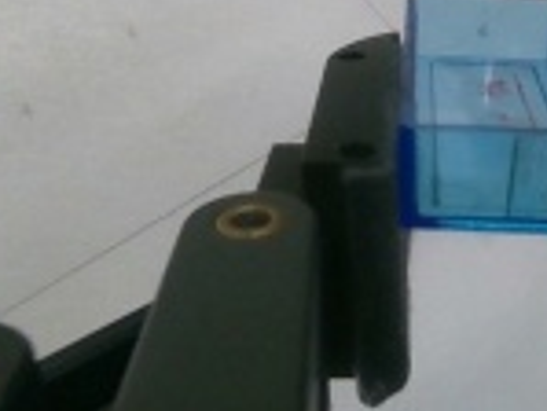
1. Could you check if point 486,346 is closer to the camera than 37 centimeters? True or false?
True
2. Which of point 130,240 or point 284,255 is the shorter distance from the camera? Answer in a sentence.
That would be point 284,255.
3. the depth at point 258,82 (cm)? Answer in a sentence.
It's 21.5 centimeters away.
4. How far into the scene is point 200,97, counting from the camera (cm)? Answer in a sentence.
It's 21.2 centimeters away.
5. Who's farther from the camera here, point 53,218 or point 376,163? Answer in a sentence.
My answer is point 53,218.
6. Estimate how far point 53,218 lies from point 284,255 in the physical scene. In cm, please. Tell me briefly.
~12.9 centimeters
